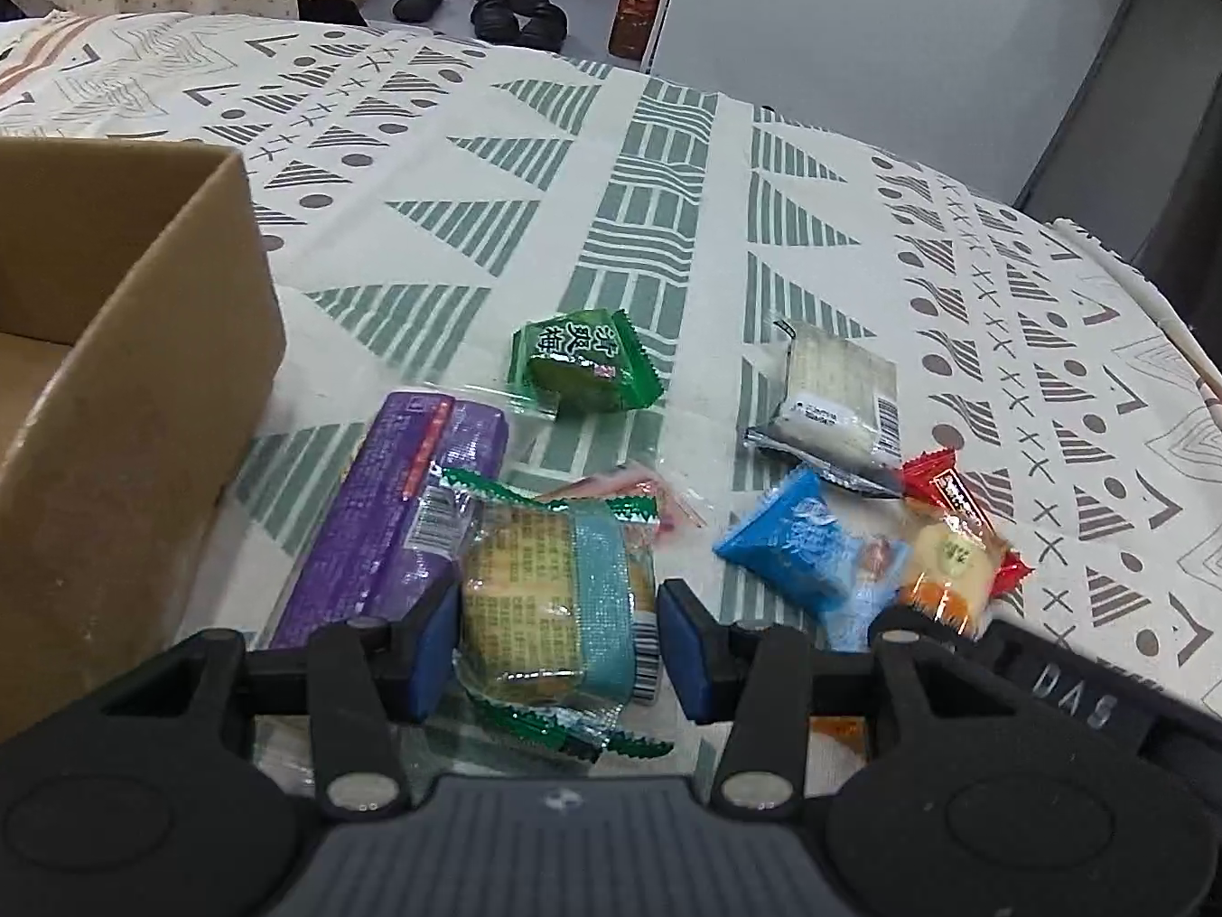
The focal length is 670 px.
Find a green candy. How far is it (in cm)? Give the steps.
Location: (582, 364)
Endpoints: (581, 310), (587, 414)
Span in pixels = √((587 - 581)² + (414 - 310)²) = 104 px
True span ≈ 3.7 cm
Depth = focal length × true span / span in pixels = 670 × 3.7 / 104 = 23.8 cm
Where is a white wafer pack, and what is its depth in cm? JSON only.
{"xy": [834, 391], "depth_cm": 24.0}
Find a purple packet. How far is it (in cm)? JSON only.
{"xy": [396, 509], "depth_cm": 17.2}
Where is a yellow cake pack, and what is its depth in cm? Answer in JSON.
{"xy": [555, 599], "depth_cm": 13.7}
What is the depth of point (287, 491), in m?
0.199
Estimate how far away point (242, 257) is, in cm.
16.0
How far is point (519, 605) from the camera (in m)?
0.136
